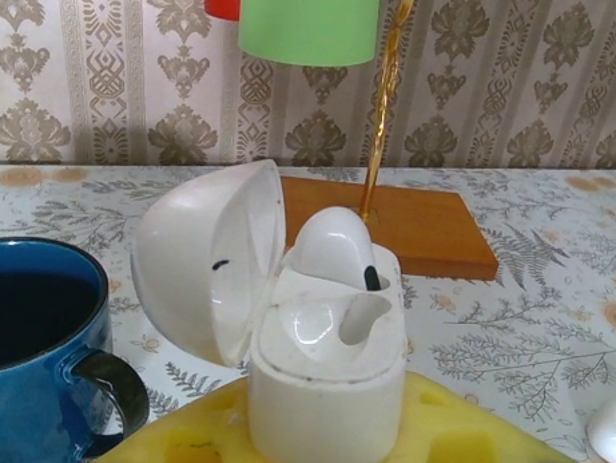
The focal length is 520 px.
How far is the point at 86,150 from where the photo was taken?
52.1cm

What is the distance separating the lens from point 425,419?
0.07 meters

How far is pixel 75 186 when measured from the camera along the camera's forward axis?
475 mm

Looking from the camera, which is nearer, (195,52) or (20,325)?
(20,325)

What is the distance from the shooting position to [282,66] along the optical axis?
0.52 meters

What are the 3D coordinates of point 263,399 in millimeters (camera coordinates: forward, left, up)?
(63, 5, -20)

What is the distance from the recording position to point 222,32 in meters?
0.49

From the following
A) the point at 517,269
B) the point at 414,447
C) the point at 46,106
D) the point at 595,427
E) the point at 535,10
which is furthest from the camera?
the point at 535,10

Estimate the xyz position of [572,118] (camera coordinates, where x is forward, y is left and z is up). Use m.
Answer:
(0.644, -0.335, 0.143)

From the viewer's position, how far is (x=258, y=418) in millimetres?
65

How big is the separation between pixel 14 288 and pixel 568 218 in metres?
0.51

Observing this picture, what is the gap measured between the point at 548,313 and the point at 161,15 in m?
0.42

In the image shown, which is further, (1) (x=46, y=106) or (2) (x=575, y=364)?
(1) (x=46, y=106)

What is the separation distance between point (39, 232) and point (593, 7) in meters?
0.61

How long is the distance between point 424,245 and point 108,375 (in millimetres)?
287

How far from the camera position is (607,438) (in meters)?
0.29

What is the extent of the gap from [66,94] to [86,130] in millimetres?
39

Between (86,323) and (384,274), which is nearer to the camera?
(384,274)

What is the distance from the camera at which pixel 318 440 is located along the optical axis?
0.06m

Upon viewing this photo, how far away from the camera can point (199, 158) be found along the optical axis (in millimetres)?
555

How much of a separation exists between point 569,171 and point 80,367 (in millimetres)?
634

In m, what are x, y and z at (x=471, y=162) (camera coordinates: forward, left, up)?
(0.641, -0.203, 0.086)

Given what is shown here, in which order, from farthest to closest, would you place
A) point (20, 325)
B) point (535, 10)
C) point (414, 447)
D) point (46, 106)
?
1. point (535, 10)
2. point (46, 106)
3. point (20, 325)
4. point (414, 447)
